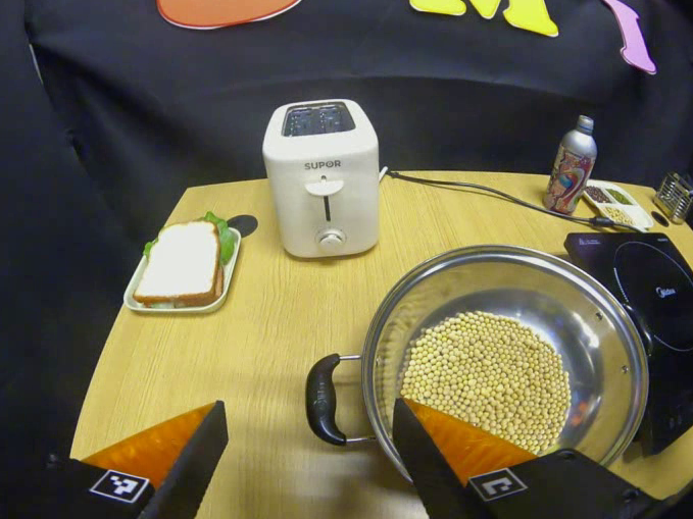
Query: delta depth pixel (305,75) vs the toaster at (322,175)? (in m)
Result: Roughly 0.158 m.
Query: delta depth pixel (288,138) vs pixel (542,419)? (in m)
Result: Roughly 0.092 m.
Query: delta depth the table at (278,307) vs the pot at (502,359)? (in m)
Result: Roughly 0.064 m.
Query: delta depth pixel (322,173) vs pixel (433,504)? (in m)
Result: Roughly 0.209 m.
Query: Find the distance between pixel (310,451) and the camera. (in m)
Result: Roughly 0.204 m.
